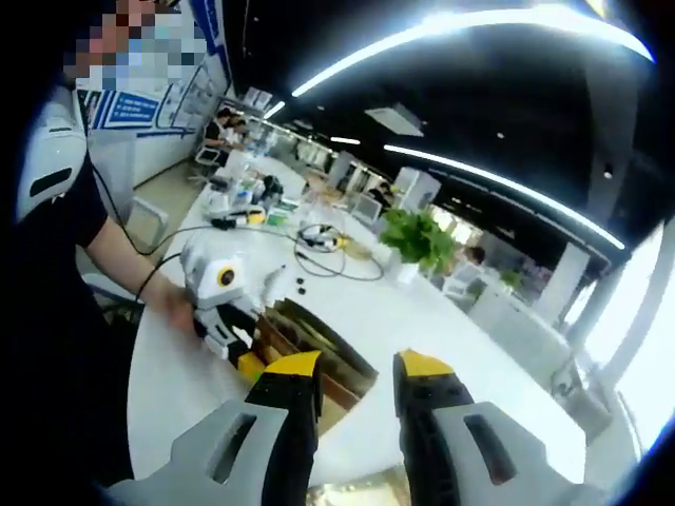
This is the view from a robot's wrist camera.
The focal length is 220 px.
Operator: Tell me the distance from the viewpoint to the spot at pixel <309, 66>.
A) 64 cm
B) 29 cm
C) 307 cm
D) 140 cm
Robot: C) 307 cm
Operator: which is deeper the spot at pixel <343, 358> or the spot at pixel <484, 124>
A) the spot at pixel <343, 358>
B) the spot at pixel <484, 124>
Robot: B) the spot at pixel <484, 124>
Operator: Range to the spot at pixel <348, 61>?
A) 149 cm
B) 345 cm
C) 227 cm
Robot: C) 227 cm
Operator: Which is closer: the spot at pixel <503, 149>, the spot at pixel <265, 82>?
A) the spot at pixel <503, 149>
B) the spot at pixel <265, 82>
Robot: A) the spot at pixel <503, 149>
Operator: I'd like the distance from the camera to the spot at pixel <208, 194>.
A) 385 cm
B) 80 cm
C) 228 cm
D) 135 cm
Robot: B) 80 cm
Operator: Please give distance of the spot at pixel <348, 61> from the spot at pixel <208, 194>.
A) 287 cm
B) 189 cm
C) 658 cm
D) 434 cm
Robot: A) 287 cm
